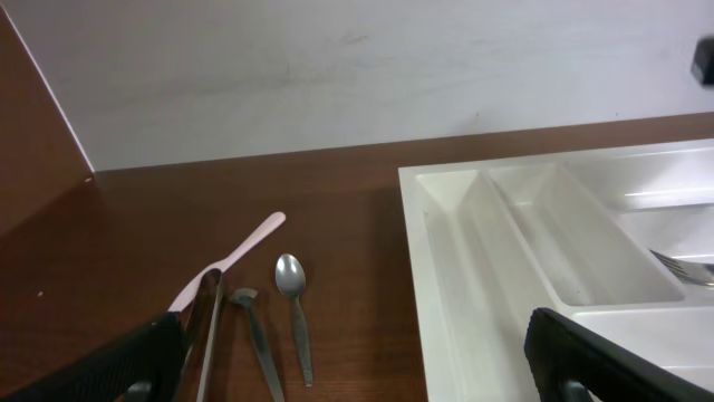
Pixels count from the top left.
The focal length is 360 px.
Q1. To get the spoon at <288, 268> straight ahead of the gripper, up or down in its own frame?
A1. Down.

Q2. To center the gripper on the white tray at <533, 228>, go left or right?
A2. Right.

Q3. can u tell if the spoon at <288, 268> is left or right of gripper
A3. Left.

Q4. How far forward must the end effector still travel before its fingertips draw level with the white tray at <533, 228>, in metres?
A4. About 0.260 m.

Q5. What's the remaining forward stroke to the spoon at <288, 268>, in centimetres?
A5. About 20.0 cm.

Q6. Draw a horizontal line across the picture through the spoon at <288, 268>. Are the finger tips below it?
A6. Yes.

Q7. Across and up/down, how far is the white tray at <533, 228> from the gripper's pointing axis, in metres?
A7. Right 0.185 m, down 0.121 m.

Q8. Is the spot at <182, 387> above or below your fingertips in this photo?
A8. Below.

